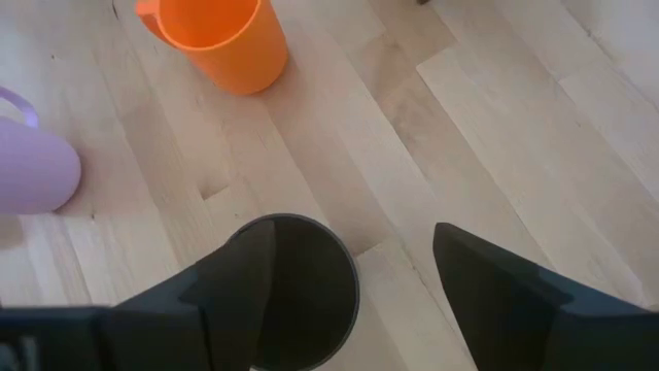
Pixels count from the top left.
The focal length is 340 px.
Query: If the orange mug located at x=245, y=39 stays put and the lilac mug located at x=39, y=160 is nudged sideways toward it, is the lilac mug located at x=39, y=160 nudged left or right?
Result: Right
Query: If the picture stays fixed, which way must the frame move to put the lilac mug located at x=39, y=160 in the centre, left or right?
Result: Left
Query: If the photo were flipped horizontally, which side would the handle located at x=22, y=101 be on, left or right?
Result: Right
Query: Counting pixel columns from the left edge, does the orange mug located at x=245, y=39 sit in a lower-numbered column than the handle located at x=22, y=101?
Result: No
